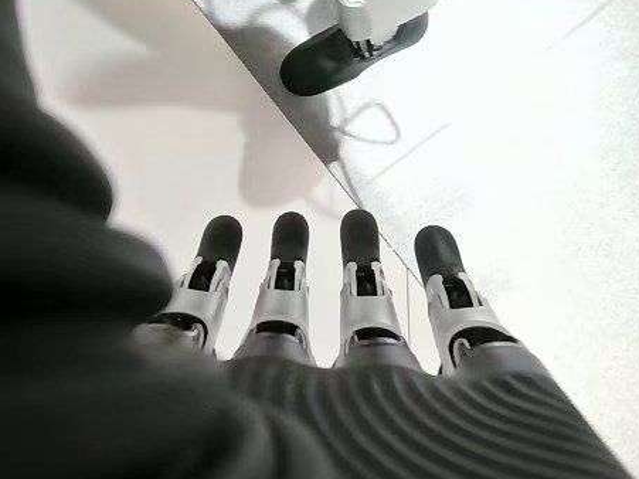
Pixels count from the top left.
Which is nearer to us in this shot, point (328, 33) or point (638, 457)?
Between point (638, 457) and point (328, 33), the nearer to the camera turns out to be point (328, 33).

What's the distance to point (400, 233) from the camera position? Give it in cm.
The depth of point (400, 233) is 53.7 centimetres.

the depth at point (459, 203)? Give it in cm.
Point (459, 203) lies at roughly 51.4 centimetres from the camera.

